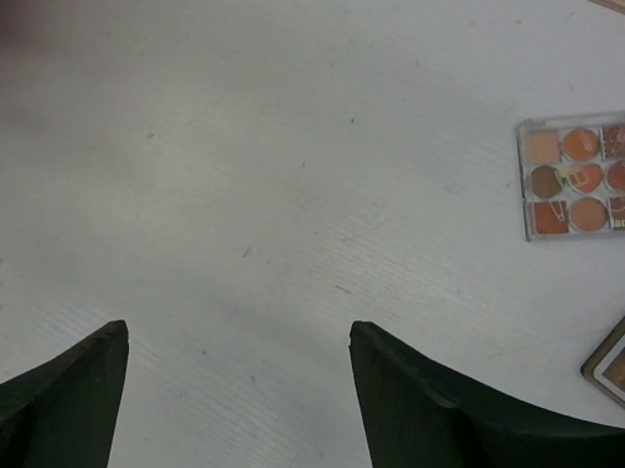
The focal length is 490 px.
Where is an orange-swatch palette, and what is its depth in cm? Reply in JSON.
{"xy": [581, 178], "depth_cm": 28.1}
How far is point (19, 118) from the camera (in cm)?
34.1
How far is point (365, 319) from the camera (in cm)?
29.3
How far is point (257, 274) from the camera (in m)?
0.31
